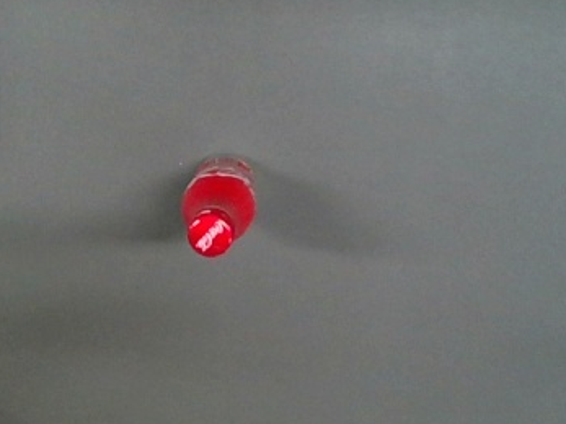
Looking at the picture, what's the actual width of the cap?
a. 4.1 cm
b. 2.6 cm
b
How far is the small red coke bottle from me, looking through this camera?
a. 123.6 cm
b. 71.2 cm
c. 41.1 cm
c
